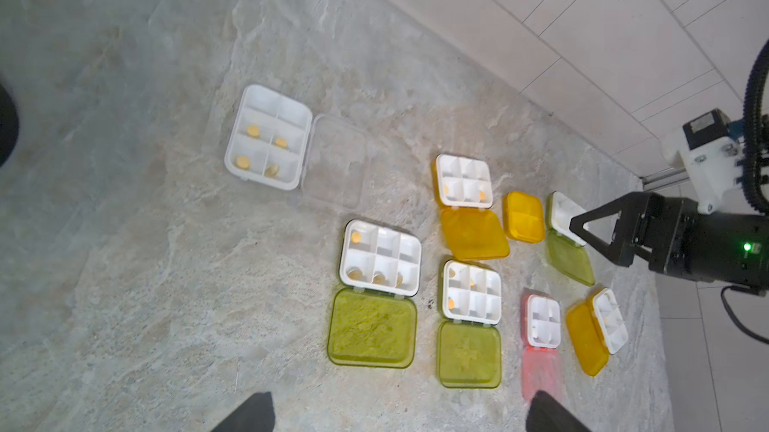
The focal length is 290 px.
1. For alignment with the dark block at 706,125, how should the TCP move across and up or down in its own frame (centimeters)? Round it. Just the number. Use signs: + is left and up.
-29, 6
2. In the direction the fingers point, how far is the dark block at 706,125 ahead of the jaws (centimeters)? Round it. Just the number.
23
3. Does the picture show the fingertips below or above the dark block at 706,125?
below
